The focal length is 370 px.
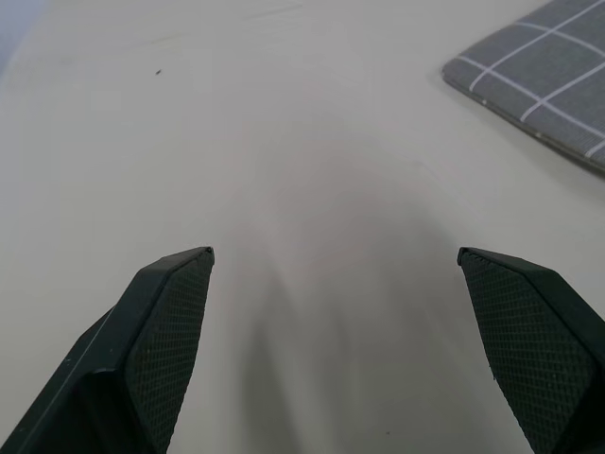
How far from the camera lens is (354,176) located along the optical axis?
0.169m

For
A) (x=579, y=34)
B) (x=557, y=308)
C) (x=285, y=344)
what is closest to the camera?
(x=557, y=308)

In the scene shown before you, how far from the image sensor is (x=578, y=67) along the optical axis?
0.600ft

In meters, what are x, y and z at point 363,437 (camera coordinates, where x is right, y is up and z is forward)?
(0.017, -0.058, 0.103)

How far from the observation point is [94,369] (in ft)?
0.181

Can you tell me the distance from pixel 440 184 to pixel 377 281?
0.055 metres

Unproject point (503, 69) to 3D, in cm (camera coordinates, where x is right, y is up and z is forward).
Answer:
(10.5, 8.3, 19.4)

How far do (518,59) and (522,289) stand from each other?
0.571 ft

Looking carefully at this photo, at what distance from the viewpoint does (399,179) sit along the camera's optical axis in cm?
16.4

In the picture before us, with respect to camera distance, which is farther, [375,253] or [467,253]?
[375,253]

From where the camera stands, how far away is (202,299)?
0.097 m

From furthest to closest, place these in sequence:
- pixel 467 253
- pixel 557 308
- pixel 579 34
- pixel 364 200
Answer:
pixel 579 34
pixel 364 200
pixel 467 253
pixel 557 308

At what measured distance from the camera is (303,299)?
5.31 inches

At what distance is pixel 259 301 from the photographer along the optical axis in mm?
137

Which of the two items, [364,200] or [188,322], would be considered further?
[364,200]

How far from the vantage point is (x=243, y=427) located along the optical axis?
111 mm

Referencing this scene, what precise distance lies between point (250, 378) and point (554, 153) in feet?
0.506

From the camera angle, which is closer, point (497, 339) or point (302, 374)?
point (497, 339)

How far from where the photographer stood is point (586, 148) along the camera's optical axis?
0.498 feet

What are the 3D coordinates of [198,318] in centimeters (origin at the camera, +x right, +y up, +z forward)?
(-2.6, -2.2, 9.2)

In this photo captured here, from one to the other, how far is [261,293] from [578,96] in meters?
0.169

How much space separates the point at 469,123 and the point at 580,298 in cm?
13.4

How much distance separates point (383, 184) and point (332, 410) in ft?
0.308
